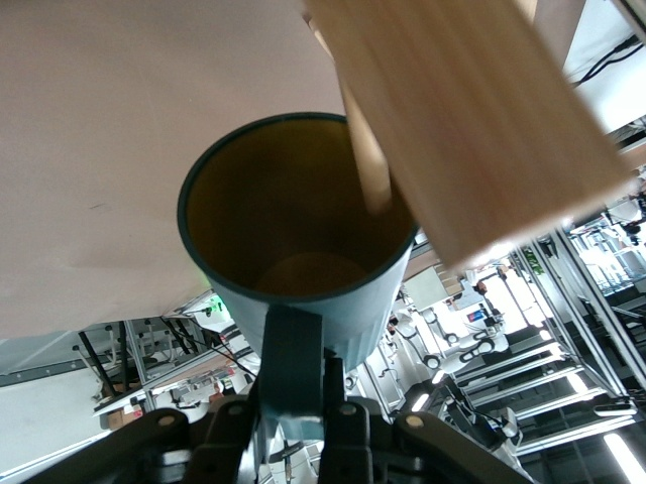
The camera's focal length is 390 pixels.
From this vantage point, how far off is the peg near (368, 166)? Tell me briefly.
The distance between the lens and the peg near (368, 166) is 129 millimeters.
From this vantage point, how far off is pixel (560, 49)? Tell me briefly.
The distance between the lens and pixel (560, 49) is 649 millimeters.
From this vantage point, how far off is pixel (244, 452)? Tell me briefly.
The distance between the lens and pixel (244, 452) is 93 millimeters.
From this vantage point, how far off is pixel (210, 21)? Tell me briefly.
The distance between the lens and pixel (210, 21) is 336 millimeters.
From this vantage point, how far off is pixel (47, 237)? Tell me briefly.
The distance between the lens and pixel (47, 237) is 535 millimeters.
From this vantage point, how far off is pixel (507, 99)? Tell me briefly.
The distance between the lens and pixel (507, 99) is 84 millimeters.
